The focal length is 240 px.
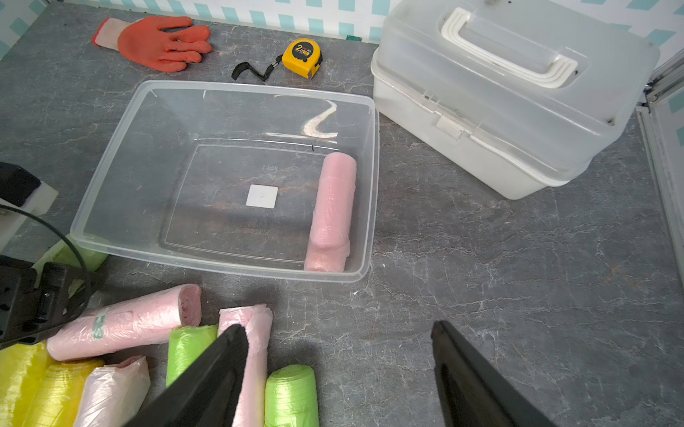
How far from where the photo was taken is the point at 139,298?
25.8 cm

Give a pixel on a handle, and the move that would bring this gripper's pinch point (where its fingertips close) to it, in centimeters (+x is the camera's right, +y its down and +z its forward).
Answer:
(504, 58), offset (17.6, -19.5, 15.5)

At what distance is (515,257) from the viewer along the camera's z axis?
0.307m

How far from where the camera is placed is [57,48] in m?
0.458

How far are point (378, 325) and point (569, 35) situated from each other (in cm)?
36.1

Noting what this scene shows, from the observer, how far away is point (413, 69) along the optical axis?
288 millimetres

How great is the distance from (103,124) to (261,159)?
28.1cm

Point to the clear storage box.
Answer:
(260, 91)

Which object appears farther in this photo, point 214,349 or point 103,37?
point 103,37

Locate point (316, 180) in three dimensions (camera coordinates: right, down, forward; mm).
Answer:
(-29, -36, 349)

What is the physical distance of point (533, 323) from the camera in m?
0.282

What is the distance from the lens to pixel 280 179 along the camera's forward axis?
1.154ft

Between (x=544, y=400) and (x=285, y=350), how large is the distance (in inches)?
11.28

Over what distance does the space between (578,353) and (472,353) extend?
0.322 metres

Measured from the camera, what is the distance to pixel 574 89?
8.95 inches

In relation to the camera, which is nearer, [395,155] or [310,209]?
[310,209]

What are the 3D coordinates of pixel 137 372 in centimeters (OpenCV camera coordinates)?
(-20.8, 16.1, 24.9)

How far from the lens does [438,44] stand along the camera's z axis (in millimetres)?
260

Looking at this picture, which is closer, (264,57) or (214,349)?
(214,349)
